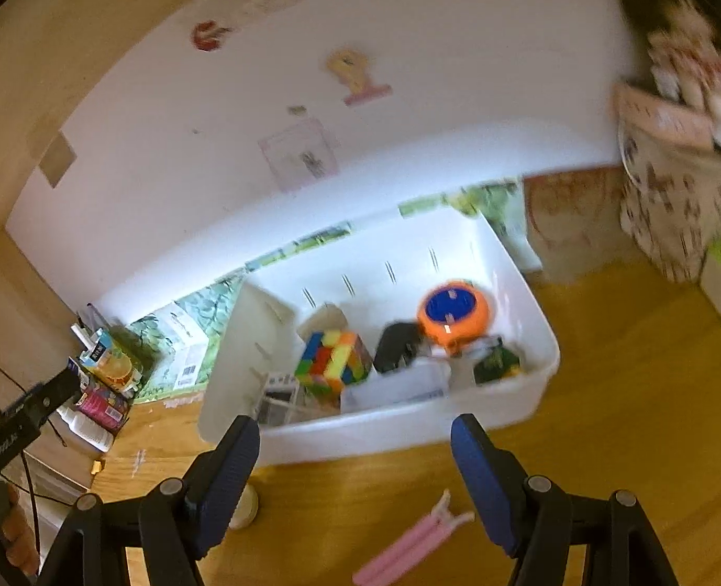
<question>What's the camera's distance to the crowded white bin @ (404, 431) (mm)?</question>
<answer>239 mm</answer>
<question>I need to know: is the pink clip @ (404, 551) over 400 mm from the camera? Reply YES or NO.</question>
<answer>NO</answer>
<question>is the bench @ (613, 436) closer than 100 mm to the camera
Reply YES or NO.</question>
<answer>NO</answer>
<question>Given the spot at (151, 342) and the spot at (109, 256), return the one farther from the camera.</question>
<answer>the spot at (151, 342)</answer>
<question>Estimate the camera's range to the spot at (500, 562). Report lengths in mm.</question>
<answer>162 mm</answer>
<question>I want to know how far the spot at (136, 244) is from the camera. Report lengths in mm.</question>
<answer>394 mm</answer>
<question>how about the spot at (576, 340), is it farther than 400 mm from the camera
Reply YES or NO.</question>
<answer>NO</answer>
